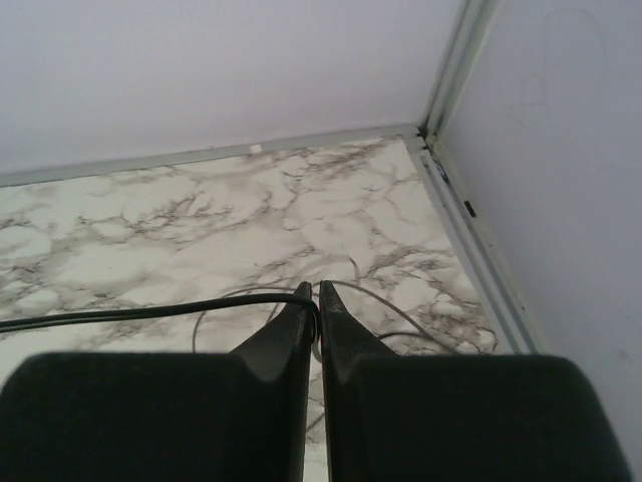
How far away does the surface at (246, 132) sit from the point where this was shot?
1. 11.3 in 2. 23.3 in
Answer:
2. 23.3 in
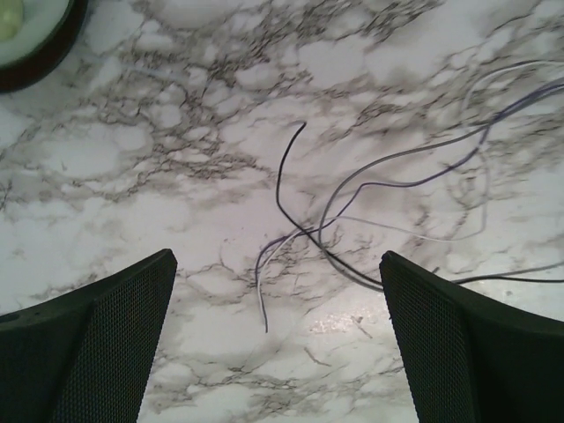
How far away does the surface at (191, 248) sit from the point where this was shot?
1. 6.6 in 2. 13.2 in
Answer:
2. 13.2 in
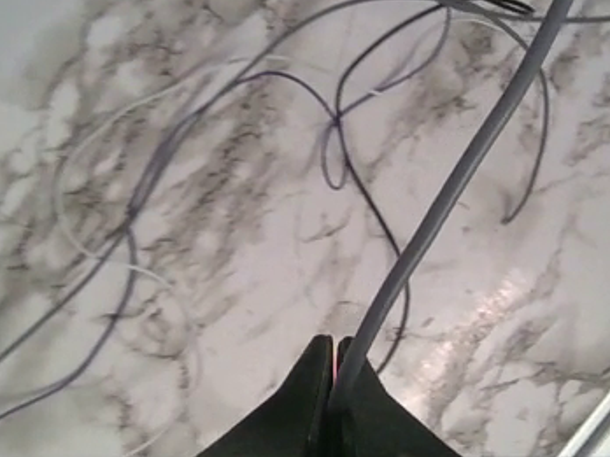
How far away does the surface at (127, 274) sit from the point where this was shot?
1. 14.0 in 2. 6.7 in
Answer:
1. 14.0 in
